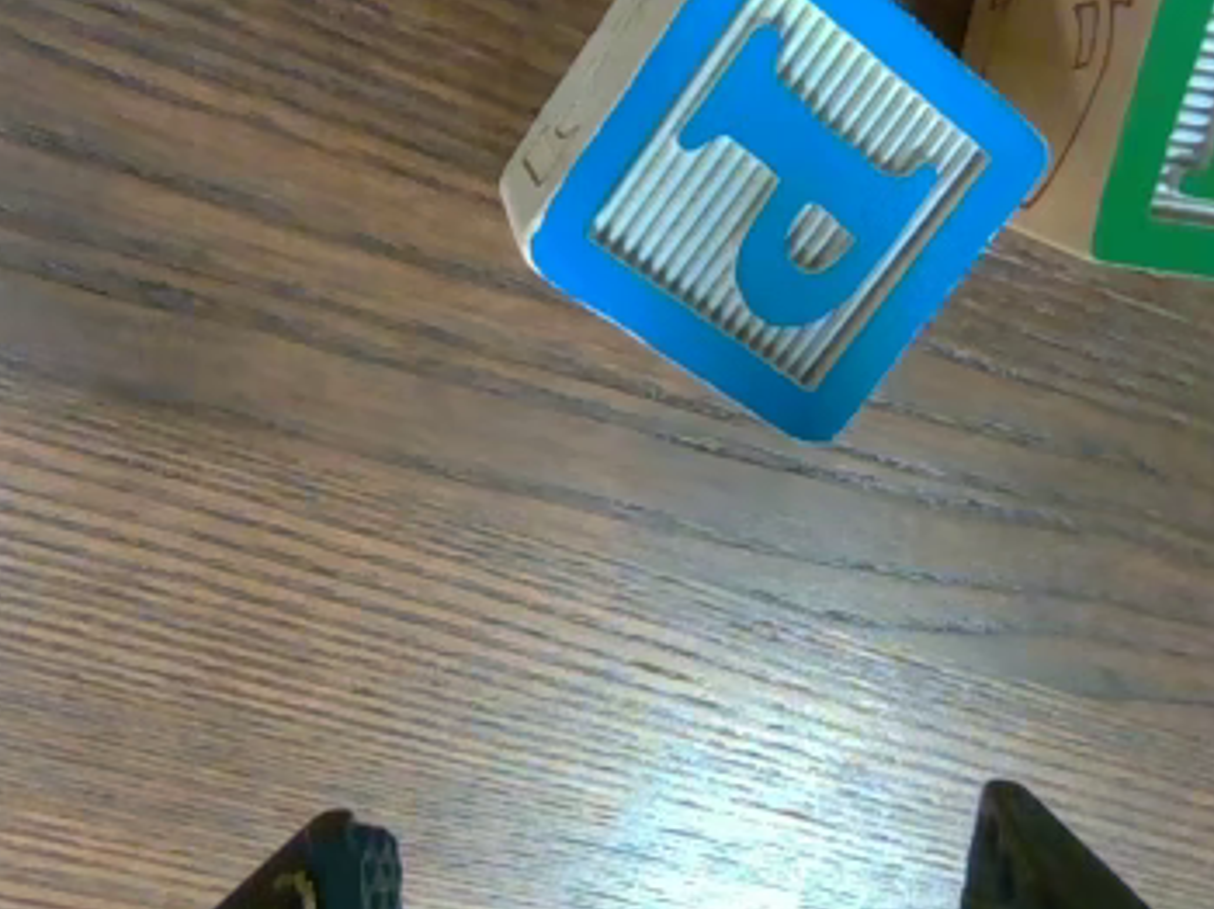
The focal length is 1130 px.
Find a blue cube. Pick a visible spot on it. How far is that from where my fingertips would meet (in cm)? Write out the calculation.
Where the fingertips would meet: pixel (627, 869), depth ≈ 9.5 cm
Blue cube: pixel (771, 171), depth ≈ 8.2 cm
Forward = object depth - fingertip depth = 8.2 - 9.5 = -1.3 cm
Right of the fingertips ≈ 1.1 cm
Down from the fingertips ≈ -5.5 cm
Straight-line distance = √(forward² + right² + down²) = √((-1.3)² + 1.1² + (-5.5)²) = 5.8 cm
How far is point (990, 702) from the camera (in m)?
0.143
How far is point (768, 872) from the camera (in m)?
0.149
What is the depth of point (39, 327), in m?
0.107
